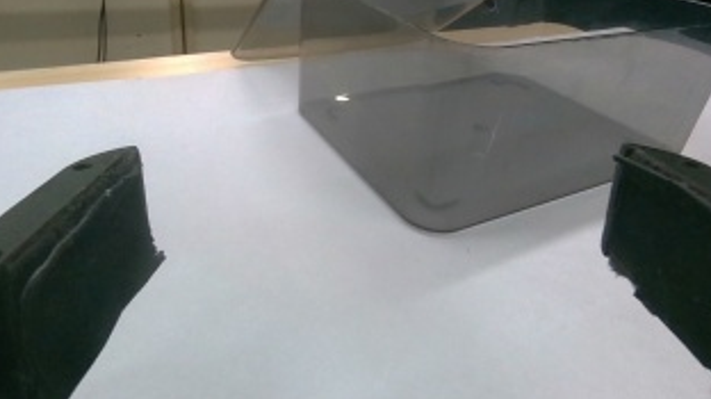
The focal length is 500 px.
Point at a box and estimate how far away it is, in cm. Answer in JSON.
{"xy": [488, 71], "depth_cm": 20.6}
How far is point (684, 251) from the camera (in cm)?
7.6
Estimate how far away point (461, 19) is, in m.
0.406
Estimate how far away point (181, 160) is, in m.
0.288
